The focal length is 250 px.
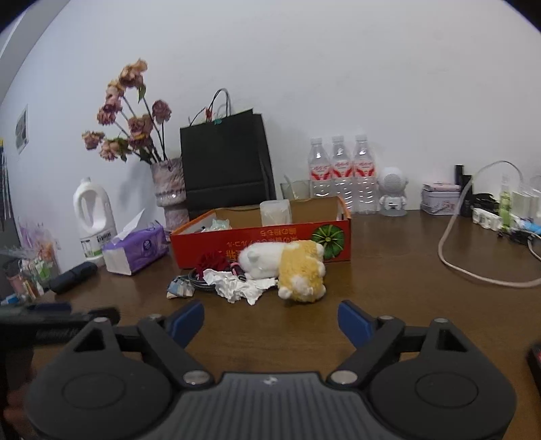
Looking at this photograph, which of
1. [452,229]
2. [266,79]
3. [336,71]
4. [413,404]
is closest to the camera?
[413,404]

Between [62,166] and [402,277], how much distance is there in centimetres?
165.7

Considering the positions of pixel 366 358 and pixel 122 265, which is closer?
pixel 366 358

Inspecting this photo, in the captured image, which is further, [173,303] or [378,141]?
[378,141]

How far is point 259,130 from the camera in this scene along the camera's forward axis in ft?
2.085

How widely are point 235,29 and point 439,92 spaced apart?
0.667 metres

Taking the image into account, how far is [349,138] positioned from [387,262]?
430 millimetres

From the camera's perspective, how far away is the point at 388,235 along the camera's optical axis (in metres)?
0.484

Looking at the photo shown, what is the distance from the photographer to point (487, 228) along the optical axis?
42.2 cm

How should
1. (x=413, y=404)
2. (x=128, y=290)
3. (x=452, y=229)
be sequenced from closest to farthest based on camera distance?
(x=413, y=404) → (x=128, y=290) → (x=452, y=229)

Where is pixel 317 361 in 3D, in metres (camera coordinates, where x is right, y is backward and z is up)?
(0.041, -0.210, -0.107)

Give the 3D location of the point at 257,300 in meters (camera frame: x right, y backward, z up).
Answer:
(-0.020, -0.329, -0.074)

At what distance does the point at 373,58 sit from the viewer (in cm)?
53.5

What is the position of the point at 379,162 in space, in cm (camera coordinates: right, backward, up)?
(30.8, -64.8, 23.4)

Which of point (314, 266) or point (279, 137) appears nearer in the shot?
point (314, 266)

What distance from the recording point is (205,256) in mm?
387

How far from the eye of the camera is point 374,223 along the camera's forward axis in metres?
0.575

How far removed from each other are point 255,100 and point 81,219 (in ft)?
1.987

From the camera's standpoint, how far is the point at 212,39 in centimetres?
62.7

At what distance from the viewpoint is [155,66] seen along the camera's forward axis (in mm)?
708

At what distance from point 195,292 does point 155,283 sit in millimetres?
109

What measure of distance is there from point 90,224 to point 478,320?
32.06 inches

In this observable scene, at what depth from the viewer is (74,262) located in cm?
128.3
